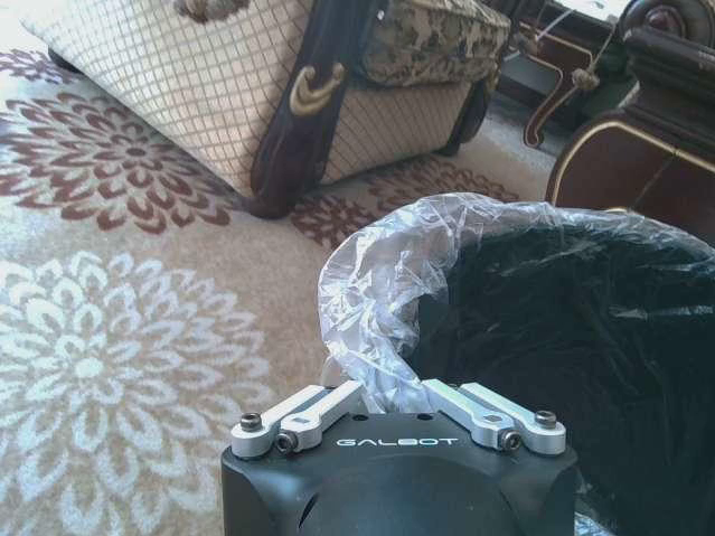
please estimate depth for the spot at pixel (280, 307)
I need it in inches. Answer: 27.9 in
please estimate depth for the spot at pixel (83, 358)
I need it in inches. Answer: 21.2 in
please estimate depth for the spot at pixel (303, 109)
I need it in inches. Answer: 29.4 in
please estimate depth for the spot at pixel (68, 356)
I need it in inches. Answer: 21.1 in
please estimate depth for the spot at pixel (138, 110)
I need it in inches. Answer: 36.3 in
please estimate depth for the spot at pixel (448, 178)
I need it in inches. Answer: 52.6 in
